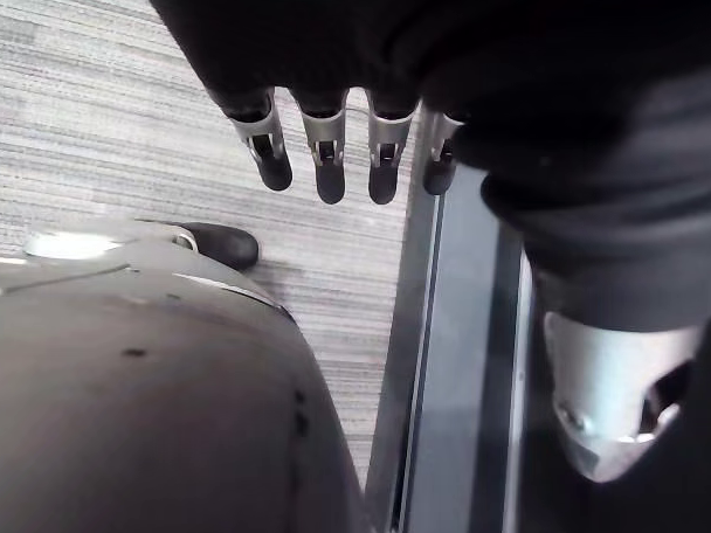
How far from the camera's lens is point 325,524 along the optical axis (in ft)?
0.249

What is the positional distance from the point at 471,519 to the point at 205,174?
2.126ft

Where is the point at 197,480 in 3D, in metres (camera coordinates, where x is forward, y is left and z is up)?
(0.066, 0.029, -0.040)

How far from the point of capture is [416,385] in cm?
48.5

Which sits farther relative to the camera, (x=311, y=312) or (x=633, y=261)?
(x=311, y=312)

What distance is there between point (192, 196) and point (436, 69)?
563 millimetres

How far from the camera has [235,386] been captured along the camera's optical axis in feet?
0.305

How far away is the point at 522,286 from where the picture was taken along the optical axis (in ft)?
1.719

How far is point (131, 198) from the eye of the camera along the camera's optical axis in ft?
1.753

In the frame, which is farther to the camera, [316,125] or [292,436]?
[316,125]

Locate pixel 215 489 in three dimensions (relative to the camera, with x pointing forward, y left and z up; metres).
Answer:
(0.066, 0.026, -0.042)

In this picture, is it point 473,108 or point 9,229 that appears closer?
point 473,108

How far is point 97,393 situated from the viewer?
0.246ft

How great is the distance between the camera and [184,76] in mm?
555

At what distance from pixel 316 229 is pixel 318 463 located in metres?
0.525

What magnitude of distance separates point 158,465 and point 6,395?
0.033m

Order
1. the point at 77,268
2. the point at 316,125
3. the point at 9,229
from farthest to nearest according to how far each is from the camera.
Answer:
the point at 9,229 > the point at 77,268 > the point at 316,125

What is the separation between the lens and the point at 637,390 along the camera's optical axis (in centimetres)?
7.5

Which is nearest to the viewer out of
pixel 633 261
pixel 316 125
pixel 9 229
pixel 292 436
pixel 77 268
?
pixel 633 261

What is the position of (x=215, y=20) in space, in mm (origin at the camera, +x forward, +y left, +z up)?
(69, 26, 45)

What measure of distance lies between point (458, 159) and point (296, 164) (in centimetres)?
55.4

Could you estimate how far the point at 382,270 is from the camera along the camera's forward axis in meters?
0.618
